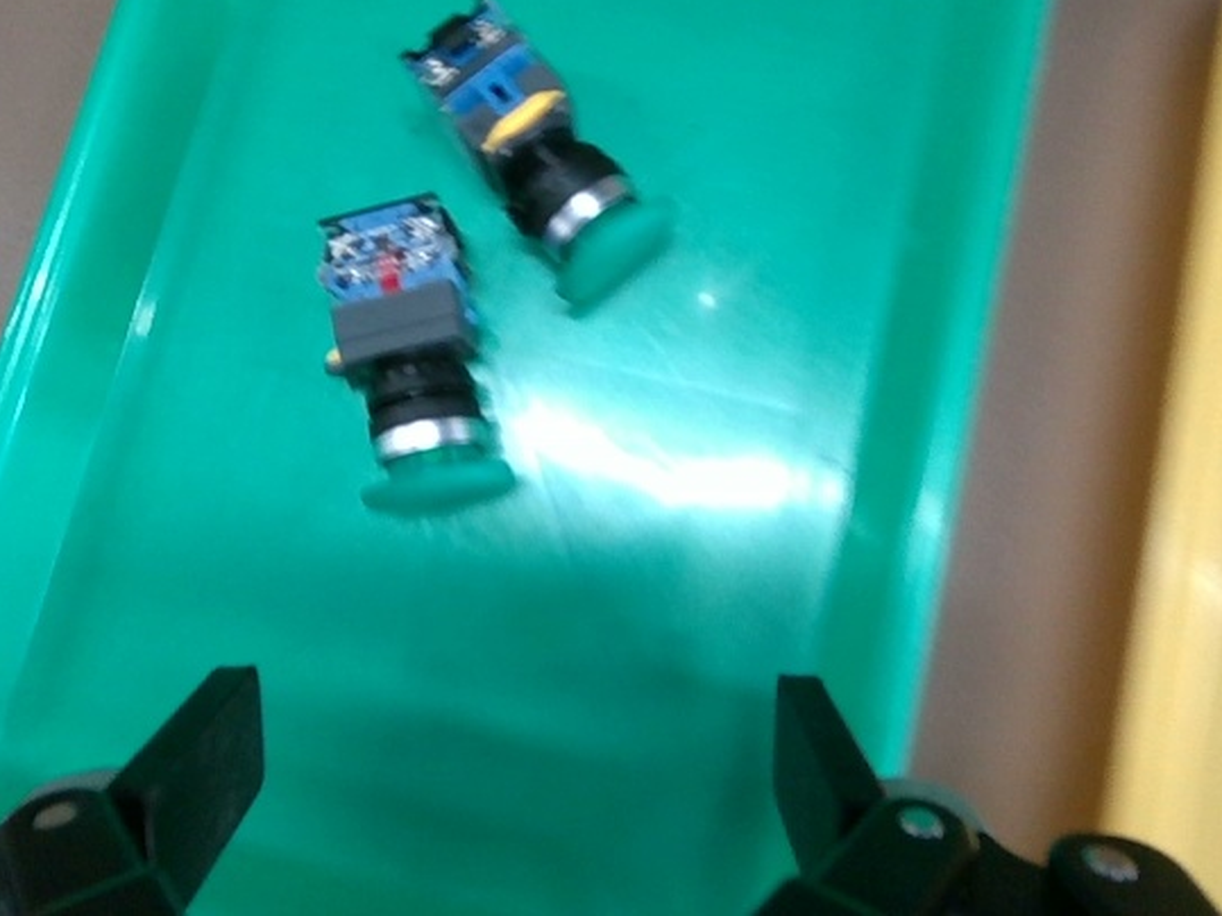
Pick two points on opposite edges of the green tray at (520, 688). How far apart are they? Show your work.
Actual span ~ 25.0 cm
Edges: (28, 271), (965, 442)
Span in pixels = sqrt((965 - 28)**2 + (442 - 271)**2) = 952 px
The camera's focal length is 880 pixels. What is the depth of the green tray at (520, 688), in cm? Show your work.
Distance = focal length * actual span / span in pixels = 880 * 25.0 / 952 = 23.1 cm
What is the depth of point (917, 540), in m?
0.217
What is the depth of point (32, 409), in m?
0.237
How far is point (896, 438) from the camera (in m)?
0.233
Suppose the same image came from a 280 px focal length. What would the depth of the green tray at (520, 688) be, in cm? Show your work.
Distance = focal length * actual span / span in pixels = 280 * 25.0 / 952 = 7.4 cm
